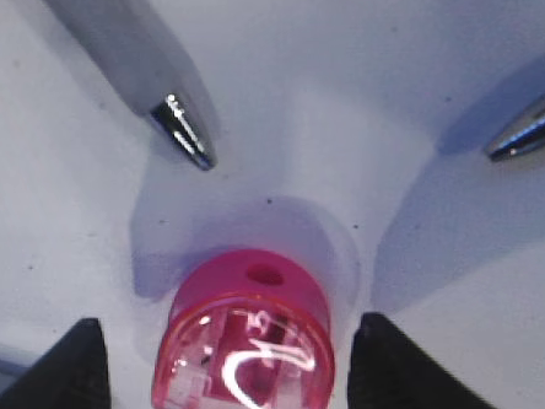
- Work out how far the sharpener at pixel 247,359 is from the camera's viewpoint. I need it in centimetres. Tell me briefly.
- About 12.0 centimeters.
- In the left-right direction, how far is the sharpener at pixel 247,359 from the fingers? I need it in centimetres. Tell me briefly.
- Roughly 0.4 centimeters right.
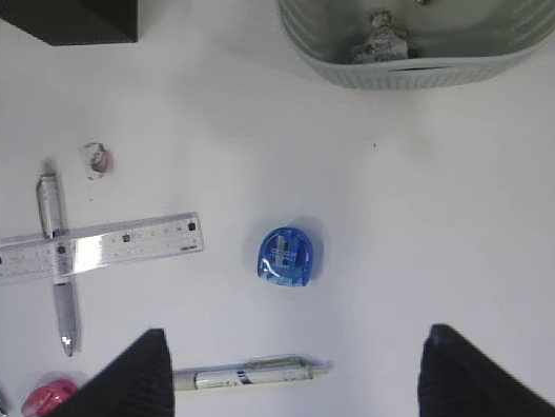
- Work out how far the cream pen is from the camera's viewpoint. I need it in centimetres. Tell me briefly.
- About 36.3 centimeters.
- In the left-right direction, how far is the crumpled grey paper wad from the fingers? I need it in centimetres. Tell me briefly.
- Roughly 6.4 centimeters right.
